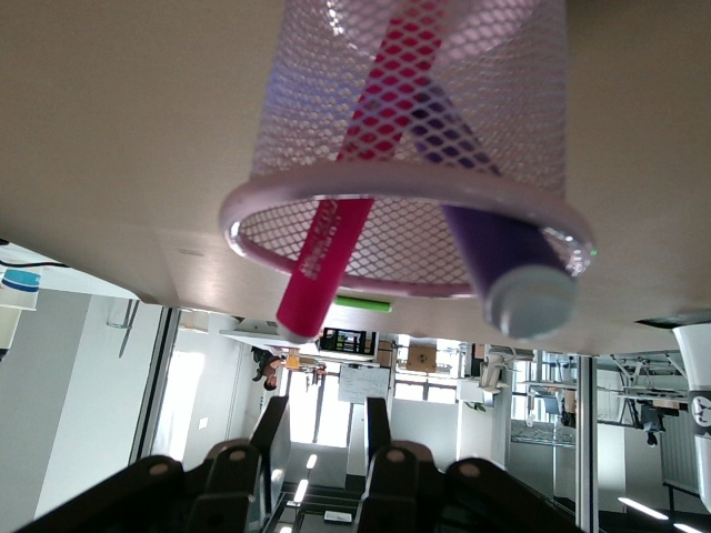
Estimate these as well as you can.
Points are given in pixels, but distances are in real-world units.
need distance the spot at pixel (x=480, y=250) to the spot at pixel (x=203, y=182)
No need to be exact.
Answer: The distance of the spot at pixel (x=480, y=250) from the spot at pixel (x=203, y=182) is about 29 cm.
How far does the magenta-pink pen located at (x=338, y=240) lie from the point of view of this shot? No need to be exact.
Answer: The distance from the camera to the magenta-pink pen located at (x=338, y=240) is 11 cm.
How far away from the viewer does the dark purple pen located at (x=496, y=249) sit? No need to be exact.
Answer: The depth of the dark purple pen located at (x=496, y=249) is 8 cm.
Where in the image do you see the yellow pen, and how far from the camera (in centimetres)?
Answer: I can't see the yellow pen here.
